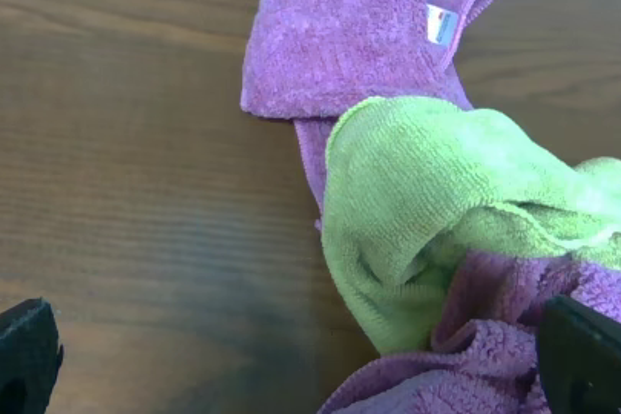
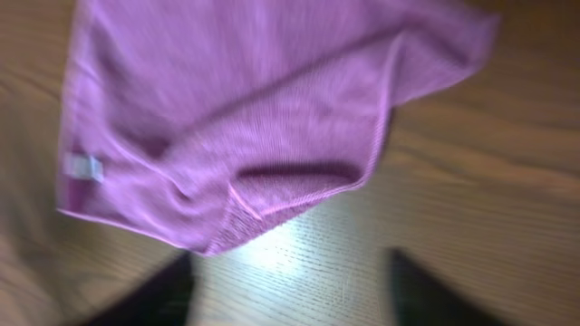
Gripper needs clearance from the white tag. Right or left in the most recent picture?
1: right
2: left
1

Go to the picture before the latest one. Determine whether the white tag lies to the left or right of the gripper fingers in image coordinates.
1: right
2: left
1

